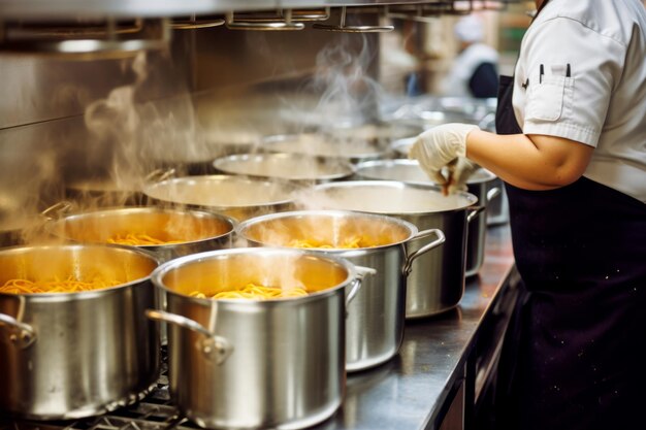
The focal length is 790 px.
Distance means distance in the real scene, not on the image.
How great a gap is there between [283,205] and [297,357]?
84cm

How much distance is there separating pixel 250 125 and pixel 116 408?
1.91 metres

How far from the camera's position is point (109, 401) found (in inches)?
56.5

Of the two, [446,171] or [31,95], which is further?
[446,171]

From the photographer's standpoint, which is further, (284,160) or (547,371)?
(284,160)

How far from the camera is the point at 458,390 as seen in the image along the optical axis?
2.01 metres

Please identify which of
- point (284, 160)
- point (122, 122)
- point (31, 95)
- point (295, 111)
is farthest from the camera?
point (295, 111)

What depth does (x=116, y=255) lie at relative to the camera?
5.51 feet

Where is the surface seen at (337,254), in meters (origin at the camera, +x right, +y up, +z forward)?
(0.03, -0.08, 1.66)

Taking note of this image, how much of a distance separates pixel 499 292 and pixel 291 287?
1.08 metres

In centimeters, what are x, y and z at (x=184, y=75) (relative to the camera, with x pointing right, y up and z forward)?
(-47, 48, 270)

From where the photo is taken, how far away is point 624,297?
2059 millimetres

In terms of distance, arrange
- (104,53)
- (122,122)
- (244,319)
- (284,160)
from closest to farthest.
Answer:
1. (104,53)
2. (244,319)
3. (122,122)
4. (284,160)

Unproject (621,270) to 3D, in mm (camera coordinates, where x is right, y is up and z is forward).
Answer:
(777, -145, 2057)

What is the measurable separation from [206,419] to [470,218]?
110 cm

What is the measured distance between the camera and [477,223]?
249 cm

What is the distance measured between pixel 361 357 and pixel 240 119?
5.36ft

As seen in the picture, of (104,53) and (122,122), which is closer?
(104,53)

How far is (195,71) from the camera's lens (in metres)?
2.77

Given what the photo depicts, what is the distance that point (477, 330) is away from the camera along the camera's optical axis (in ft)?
6.84

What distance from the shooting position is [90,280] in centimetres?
172

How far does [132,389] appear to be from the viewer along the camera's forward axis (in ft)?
4.84

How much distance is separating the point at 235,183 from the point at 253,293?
94cm
